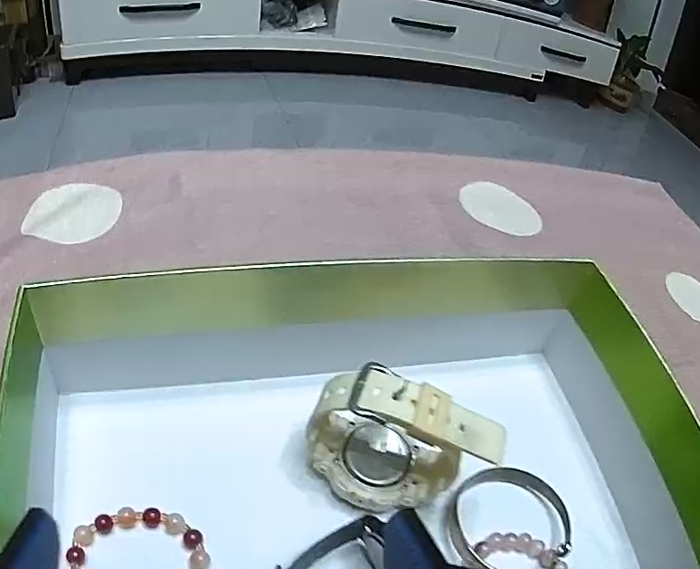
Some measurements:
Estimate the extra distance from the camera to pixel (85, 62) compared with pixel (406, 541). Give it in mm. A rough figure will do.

Approx. 1405 mm.

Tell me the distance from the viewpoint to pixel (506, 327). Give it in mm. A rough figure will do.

Approx. 293 mm.

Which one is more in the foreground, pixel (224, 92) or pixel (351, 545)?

Pixel (351, 545).

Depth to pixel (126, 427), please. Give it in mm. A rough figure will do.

Approx. 230 mm.

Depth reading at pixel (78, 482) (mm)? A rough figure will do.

Approx. 204 mm.

